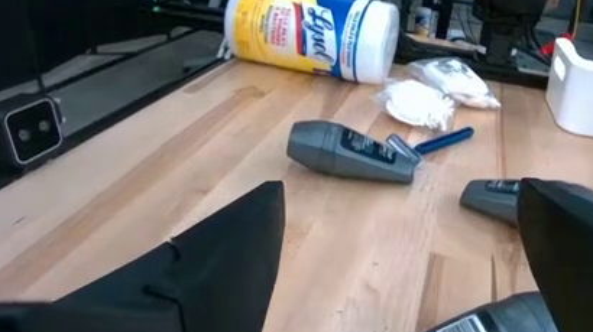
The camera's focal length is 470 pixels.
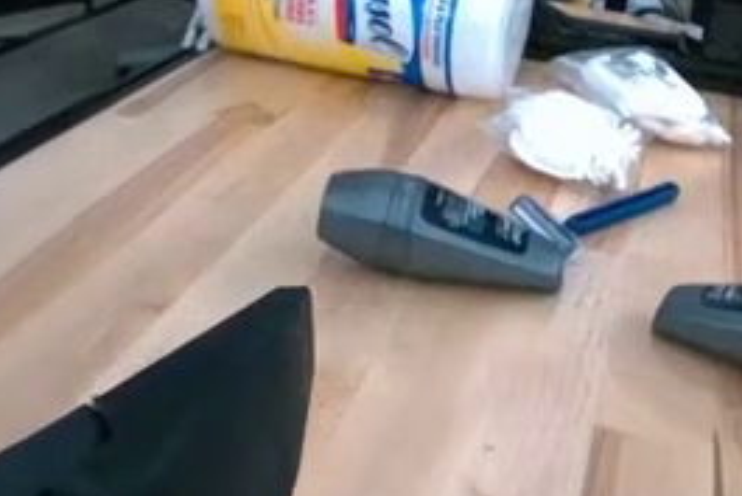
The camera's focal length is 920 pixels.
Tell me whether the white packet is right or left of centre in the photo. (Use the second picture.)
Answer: Right
